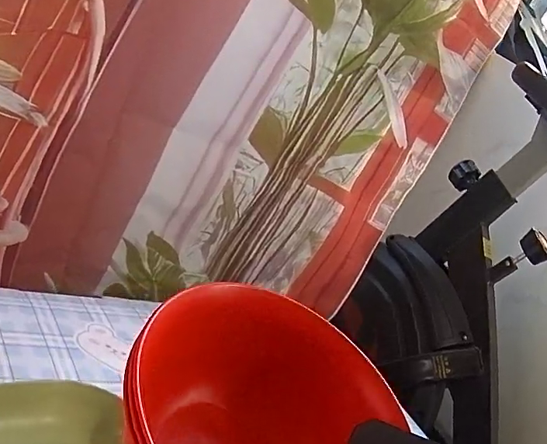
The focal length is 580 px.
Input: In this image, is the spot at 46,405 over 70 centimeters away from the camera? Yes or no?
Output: No.
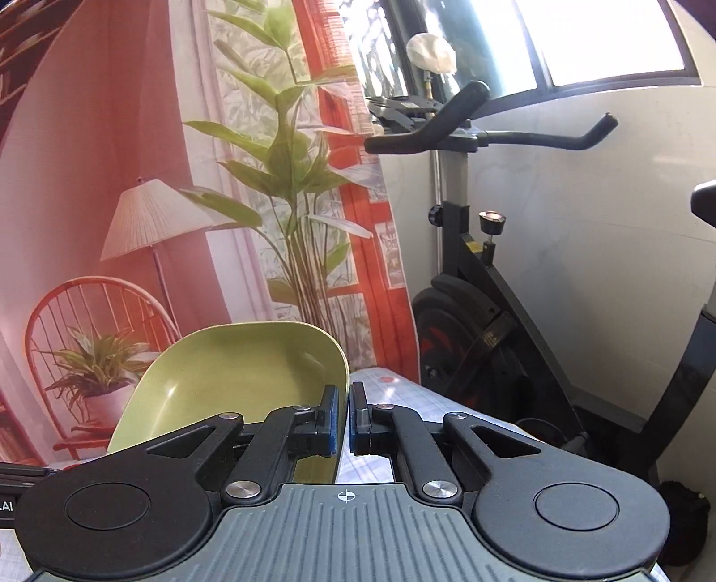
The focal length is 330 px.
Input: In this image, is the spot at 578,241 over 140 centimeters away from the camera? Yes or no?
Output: No.
